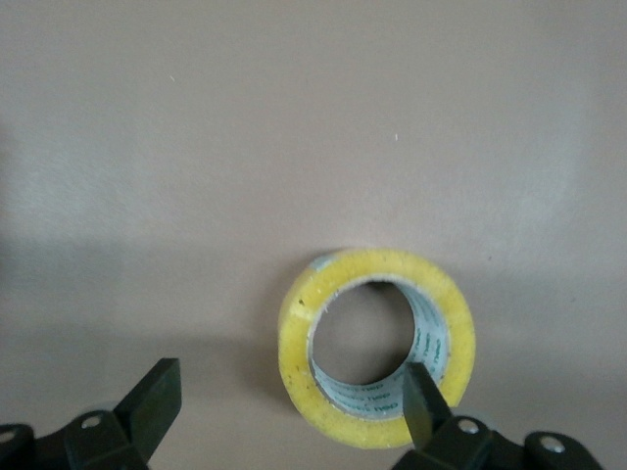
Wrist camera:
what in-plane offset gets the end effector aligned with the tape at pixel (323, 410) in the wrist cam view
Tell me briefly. Roughly 14 mm to the right and 33 mm down.
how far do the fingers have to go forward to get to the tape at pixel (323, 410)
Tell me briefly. 36 mm ahead.
